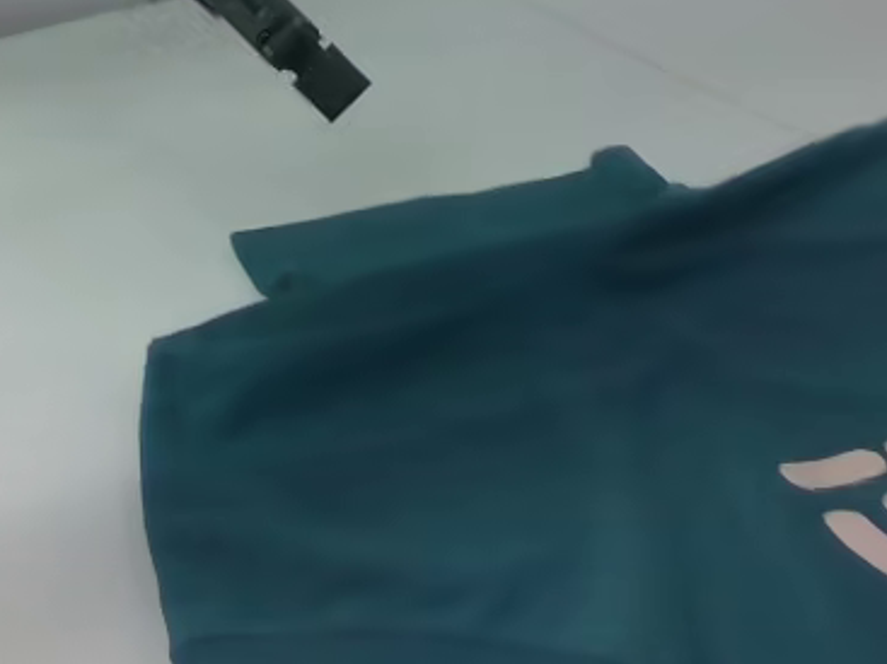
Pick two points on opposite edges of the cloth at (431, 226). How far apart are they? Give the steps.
Real size: about 18.8 cm
Edge pixels: (246, 269), (660, 174)
Size in the image = sqrt((660 - 246)^2 + (269 - 174)^2) = 425 px
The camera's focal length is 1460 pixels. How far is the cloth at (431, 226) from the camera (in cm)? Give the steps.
Distance from the camera = focal length * real size / size in the image = 1460 * 18.8 / 425 = 64.6 cm
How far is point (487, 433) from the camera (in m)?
0.502
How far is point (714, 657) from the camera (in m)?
0.403
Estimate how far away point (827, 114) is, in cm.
69.8
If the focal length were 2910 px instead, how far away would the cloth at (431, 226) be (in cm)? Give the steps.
Distance from the camera = focal length * real size / size in the image = 2910 * 18.8 / 425 = 128.7 cm
